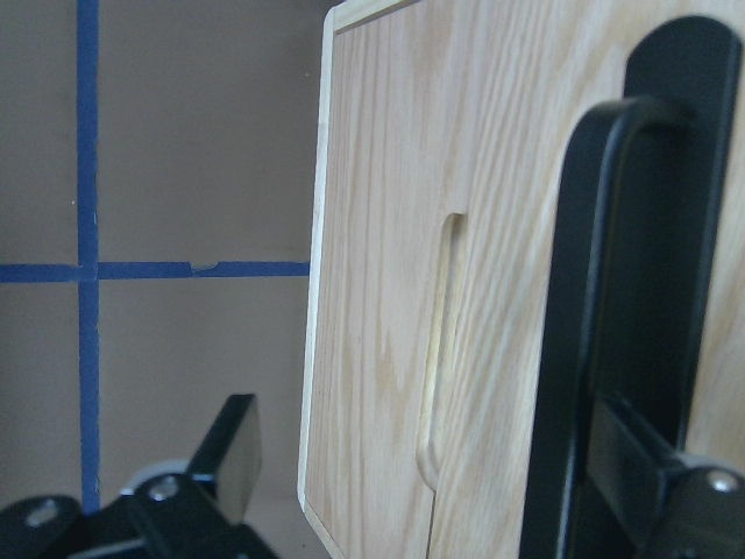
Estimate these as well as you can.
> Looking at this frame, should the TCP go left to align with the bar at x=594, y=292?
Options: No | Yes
No
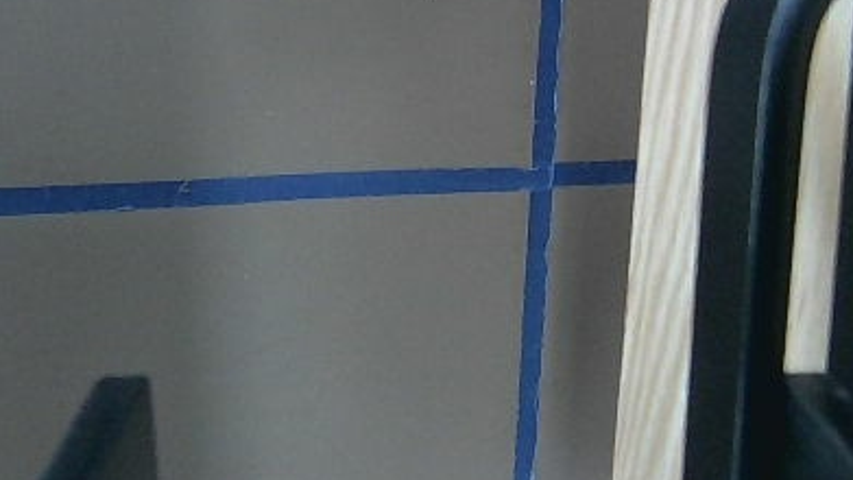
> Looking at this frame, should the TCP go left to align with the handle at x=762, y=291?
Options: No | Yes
No
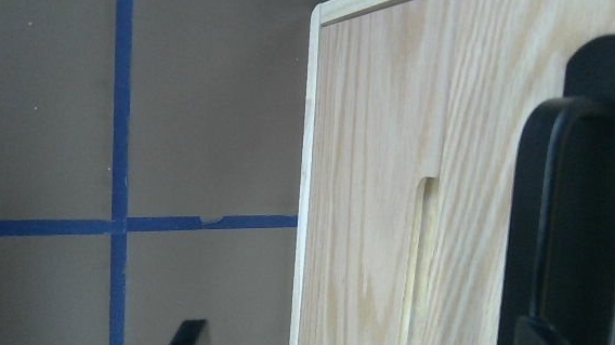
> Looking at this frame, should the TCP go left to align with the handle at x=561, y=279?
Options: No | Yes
No
